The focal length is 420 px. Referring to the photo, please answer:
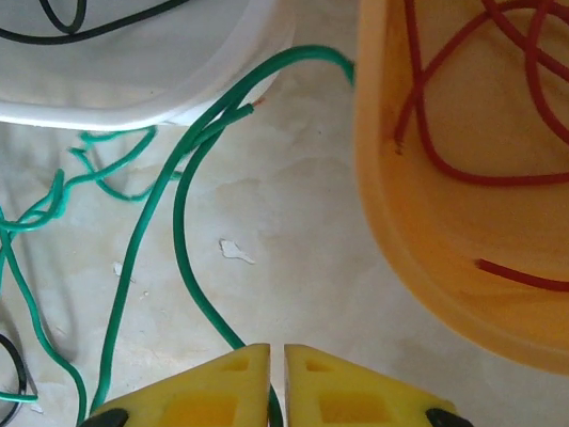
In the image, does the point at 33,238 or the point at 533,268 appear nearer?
the point at 533,268

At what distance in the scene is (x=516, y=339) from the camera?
9.3cm

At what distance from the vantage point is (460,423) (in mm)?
61

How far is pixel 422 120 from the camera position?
152 mm

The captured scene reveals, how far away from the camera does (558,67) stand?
5.49 inches

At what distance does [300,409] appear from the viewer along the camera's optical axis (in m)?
0.064

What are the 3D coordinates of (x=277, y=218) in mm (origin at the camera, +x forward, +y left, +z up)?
(168, 3, -2)

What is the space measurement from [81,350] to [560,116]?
0.703 ft

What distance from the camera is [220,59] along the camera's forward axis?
103 millimetres

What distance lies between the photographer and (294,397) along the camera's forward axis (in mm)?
68

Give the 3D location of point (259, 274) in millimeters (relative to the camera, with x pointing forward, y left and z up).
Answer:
(171, 10, -25)

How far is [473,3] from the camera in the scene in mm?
146

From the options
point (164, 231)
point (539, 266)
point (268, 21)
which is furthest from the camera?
point (164, 231)

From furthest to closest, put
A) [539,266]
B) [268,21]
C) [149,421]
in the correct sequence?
1. [539,266]
2. [268,21]
3. [149,421]

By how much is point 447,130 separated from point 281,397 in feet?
0.399

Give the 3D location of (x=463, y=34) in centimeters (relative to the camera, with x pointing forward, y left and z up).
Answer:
(14.8, -6.3, 6.3)

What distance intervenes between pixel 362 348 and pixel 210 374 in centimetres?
10.1

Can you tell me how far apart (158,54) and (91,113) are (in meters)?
0.074

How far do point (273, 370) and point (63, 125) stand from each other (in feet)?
0.391

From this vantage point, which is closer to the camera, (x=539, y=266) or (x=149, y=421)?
(x=149, y=421)

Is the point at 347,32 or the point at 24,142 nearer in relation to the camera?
the point at 347,32

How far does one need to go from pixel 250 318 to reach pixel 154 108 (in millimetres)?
98

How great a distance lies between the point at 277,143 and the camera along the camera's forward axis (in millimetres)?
167
